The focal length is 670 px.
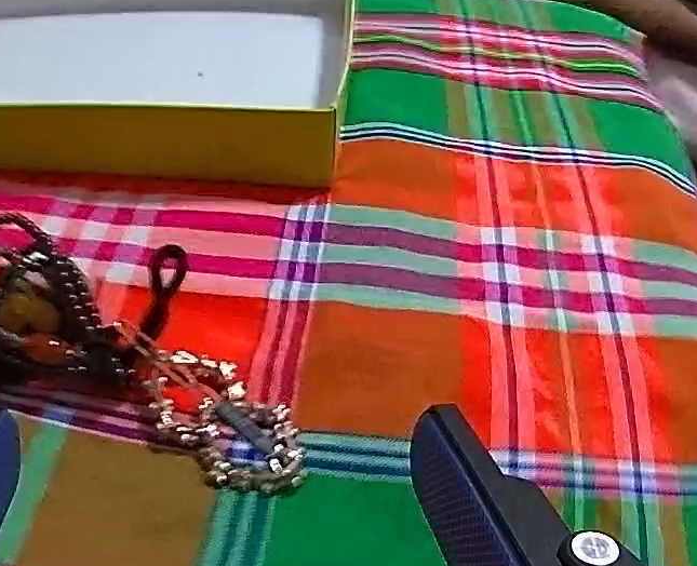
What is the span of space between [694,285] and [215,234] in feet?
0.540

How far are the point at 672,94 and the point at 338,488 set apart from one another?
0.390m

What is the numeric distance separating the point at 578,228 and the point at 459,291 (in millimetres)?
56

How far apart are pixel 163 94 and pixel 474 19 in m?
0.170

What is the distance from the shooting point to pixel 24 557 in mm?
137

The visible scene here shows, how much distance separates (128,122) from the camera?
211 millimetres

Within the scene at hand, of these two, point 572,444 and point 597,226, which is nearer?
point 572,444

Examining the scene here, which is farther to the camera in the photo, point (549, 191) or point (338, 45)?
point (338, 45)

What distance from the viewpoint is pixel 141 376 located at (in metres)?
0.168

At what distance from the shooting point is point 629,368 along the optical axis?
0.600 ft

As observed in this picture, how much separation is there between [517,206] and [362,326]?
80mm

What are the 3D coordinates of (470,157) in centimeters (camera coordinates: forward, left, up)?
(24.9, -4.8, 4.7)

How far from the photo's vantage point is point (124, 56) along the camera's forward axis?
0.948 ft

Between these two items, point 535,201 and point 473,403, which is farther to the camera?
point 535,201

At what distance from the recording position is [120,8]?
1.071ft

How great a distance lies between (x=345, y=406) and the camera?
17.2 centimetres

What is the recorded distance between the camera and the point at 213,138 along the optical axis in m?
0.215

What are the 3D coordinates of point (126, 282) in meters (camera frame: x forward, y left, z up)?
(0.198, 0.068, 0.000)

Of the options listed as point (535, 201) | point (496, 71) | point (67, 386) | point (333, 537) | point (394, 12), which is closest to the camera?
point (333, 537)

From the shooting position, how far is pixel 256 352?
18.2 cm

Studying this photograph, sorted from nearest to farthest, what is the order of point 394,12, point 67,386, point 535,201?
point 67,386 → point 535,201 → point 394,12

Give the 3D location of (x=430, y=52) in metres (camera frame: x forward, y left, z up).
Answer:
(0.303, -0.042, 0.108)

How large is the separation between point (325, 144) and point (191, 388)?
0.093m
